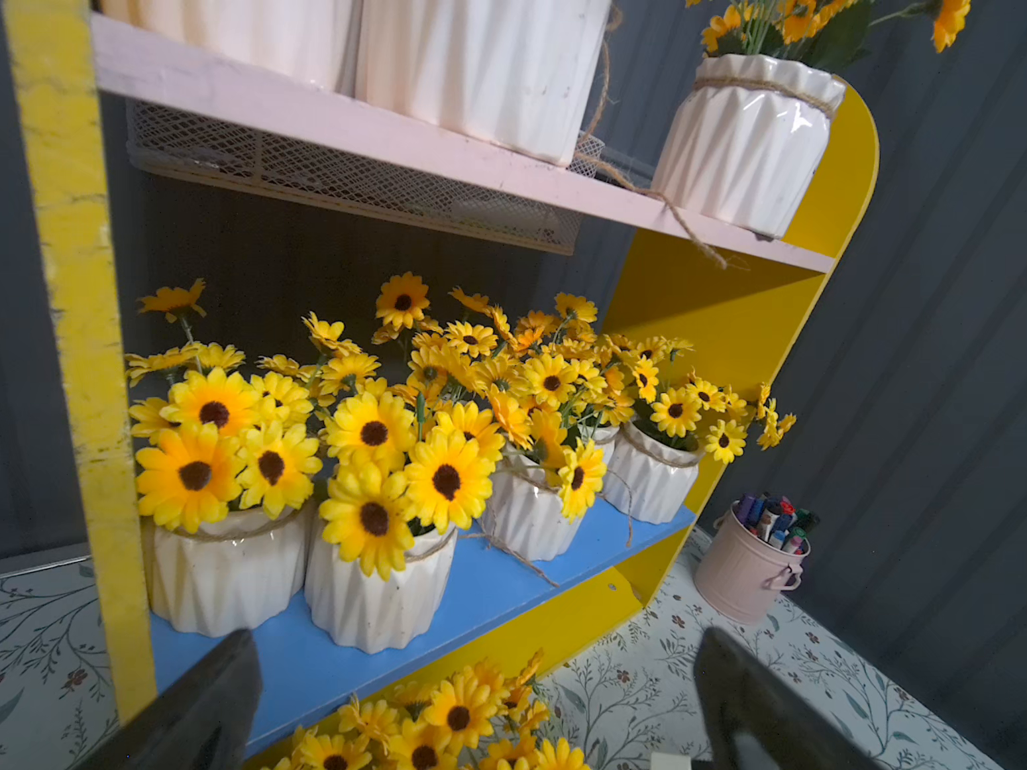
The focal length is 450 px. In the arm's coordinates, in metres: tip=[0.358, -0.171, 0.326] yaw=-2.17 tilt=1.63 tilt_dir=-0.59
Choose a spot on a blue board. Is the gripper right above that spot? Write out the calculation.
Blue board: at (313, 672)
Where the gripper would land: below the picture
Offset right in the picture ≈ -0.054 m
Offset up in the picture ≈ 0.105 m
Picture right, in the arm's axes = (cos(yaw), sin(yaw)) = (cos(-2.17), sin(-2.17)) = (-0.564, -0.826)
Picture up, in the arm's axes = (-sin(yaw), cos(yaw)) = (0.826, -0.564)
Move = offset right × picture right + offset up × picture up = -0.054 × (-0.564, -0.826) + 0.105 × (0.826, -0.564) = (0.117, -0.015) m
Target = tip + move = (0.358, -0.171) + (0.117, -0.015) = (0.475, -0.186) m
Length of the move = √(0.117² + (-0.015)²) = 0.118 m
Lined up (within 0.02 m)? 0.118 ≥ 0.02, so no
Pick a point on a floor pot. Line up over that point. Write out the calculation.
Floor pot: at (747, 142)
Where the gripper would land: below the picture
Offset right in the picture ≈ 0.127 m
Offset up in the picture ≈ 0.221 m
Picture right, in the arm's axes = (cos(yaw), sin(yaw)) = (cos(-2.17), sin(-2.17)) = (-0.564, -0.826)
Picture up, in the arm's axes = (-sin(yaw), cos(yaw)) = (0.826, -0.564)
Move = offset right × picture right + offset up × picture up = 0.127 × (-0.564, -0.826) + 0.221 × (0.826, -0.564) = (0.111, -0.230) m
Target = tip + move = (0.358, -0.171) + (0.111, -0.230) = (0.469, -0.401) m
Length of the move = √(0.111² + (-0.230)²) = 0.255 m
Lined up before moving (within 0.02 m)? 0.255 ≥ 0.02, so no
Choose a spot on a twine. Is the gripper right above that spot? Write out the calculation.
Twine: at (755, 84)
Where the gripper would land: below the picture
Offset right in the picture ≈ 0.123 m
Offset up in the picture ≈ 0.228 m
Picture right, in the arm's axes = (cos(yaw), sin(yaw)) = (cos(-2.17), sin(-2.17)) = (-0.564, -0.826)
Picture up, in the arm's axes = (-sin(yaw), cos(yaw)) = (0.826, -0.564)
Move = offset right × picture right + offset up × picture up = 0.123 × (-0.564, -0.826) + 0.228 × (0.826, -0.564) = (0.119, -0.230) m
Target = tip + move = (0.358, -0.171) + (0.119, -0.230) = (0.477, -0.401) m
Length of the move = √(0.119² + (-0.230)²) = 0.259 m
Lined up (within 0.02 m)? 0.259 ≥ 0.02, so no
